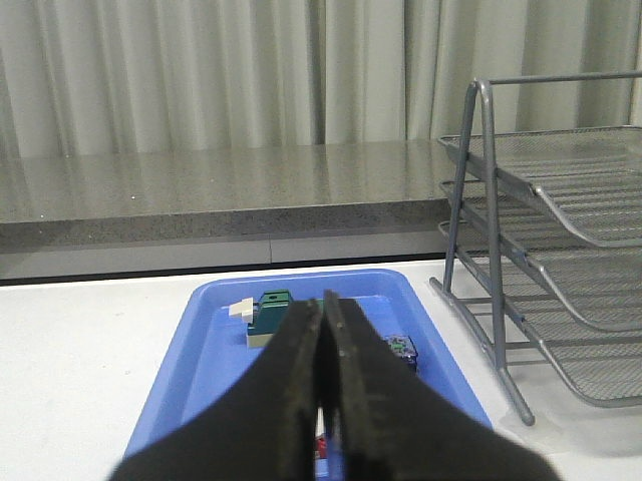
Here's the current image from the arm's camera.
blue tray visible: Yes.
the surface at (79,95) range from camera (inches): 46.5
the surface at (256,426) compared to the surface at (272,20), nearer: surface at (256,426)
